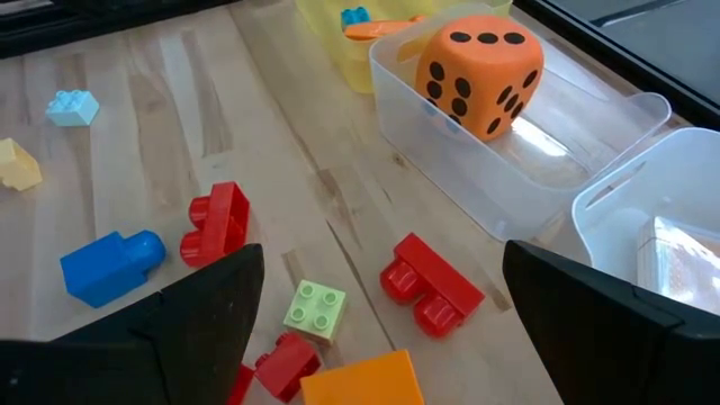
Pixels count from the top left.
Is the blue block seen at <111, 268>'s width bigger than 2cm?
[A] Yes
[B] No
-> [A] Yes
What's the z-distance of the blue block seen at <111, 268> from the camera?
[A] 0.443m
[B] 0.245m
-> [B] 0.245m
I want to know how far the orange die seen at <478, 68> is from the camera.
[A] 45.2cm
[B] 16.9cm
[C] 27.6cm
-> [C] 27.6cm
